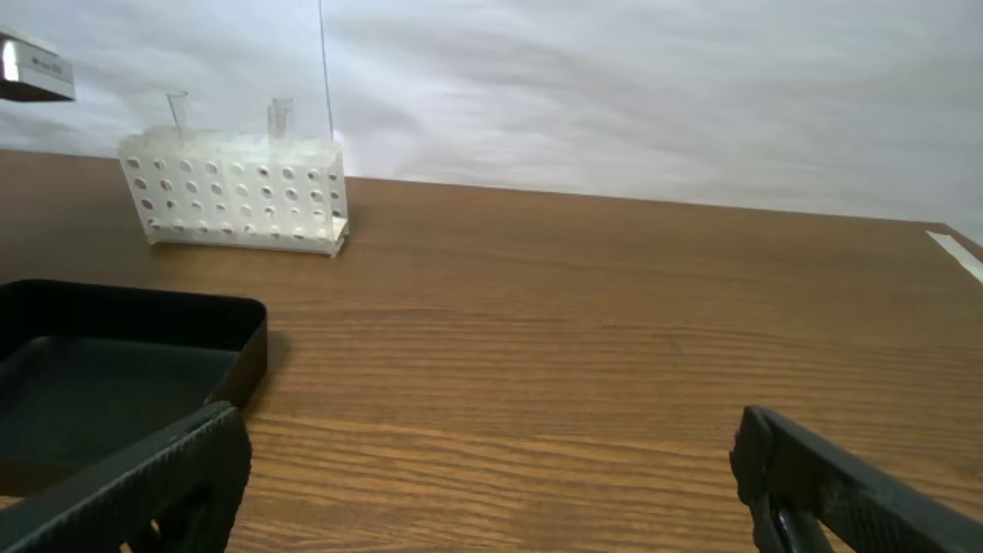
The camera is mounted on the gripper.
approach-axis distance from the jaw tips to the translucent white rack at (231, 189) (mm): 349
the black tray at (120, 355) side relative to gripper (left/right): left
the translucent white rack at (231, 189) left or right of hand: left
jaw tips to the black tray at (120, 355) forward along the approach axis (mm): 198
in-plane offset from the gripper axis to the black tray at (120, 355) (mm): left: 255, down: 132
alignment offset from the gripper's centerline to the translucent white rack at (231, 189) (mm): left: 234, down: 64
